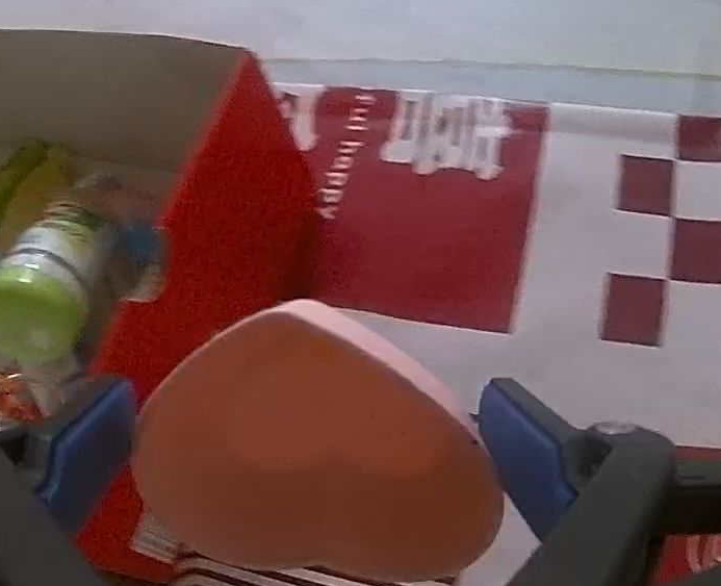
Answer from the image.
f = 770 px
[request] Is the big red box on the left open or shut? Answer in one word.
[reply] Open
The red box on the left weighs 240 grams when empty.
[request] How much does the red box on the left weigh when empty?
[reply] 240 grams
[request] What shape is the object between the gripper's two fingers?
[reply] It is shaped like a heart.
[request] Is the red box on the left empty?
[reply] No, it has things inside.
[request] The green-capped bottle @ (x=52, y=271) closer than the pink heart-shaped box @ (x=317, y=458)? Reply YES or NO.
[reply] NO
